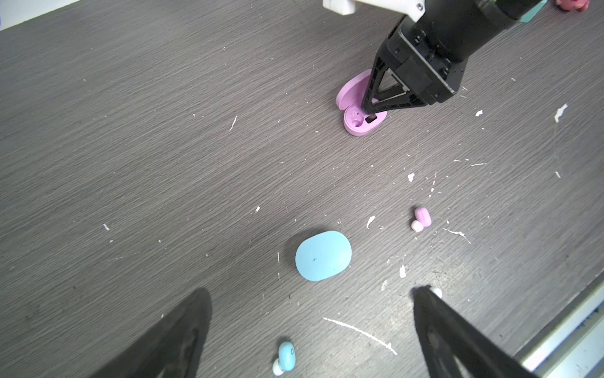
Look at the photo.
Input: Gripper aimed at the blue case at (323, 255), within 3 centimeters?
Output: No.
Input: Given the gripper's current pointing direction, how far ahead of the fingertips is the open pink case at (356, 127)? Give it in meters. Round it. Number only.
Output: 0.20
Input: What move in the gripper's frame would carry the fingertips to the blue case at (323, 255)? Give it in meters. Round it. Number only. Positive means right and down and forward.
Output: [0.02, 0.07, 0.09]
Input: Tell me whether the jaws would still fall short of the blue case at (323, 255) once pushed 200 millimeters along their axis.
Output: No.
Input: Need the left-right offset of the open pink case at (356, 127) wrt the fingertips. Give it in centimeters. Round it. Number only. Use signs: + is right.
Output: 6
